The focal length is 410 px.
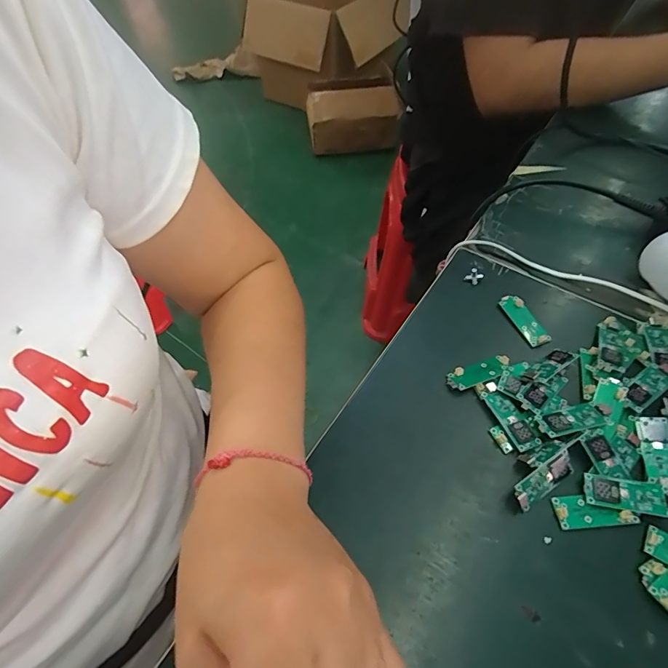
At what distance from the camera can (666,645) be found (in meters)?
0.217

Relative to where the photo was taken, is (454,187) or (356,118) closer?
(454,187)

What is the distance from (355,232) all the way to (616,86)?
3.197ft

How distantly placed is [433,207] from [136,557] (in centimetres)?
73.7

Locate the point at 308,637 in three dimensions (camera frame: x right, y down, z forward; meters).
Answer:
(-0.007, 0.080, 0.109)

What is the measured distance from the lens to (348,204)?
5.231ft

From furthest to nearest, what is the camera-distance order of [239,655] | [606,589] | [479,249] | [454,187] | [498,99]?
[454,187], [498,99], [479,249], [606,589], [239,655]

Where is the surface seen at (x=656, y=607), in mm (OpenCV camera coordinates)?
(177, 151, 226)

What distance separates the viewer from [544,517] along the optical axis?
0.840 ft

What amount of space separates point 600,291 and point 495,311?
94mm

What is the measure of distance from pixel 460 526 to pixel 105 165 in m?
0.276

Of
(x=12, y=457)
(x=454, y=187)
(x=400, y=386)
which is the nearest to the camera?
(x=12, y=457)

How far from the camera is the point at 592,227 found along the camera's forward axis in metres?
0.414

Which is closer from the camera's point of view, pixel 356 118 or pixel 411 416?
pixel 411 416

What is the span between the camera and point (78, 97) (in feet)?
0.553

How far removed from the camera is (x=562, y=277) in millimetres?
367

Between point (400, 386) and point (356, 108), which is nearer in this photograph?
point (400, 386)

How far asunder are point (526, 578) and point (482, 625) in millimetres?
36

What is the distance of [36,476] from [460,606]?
0.221 m

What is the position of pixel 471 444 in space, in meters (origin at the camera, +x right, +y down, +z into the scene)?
(0.095, 0.077, 0.286)

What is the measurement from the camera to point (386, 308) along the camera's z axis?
117.2 centimetres

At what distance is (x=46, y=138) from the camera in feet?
0.514

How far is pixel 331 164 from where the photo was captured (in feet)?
6.132
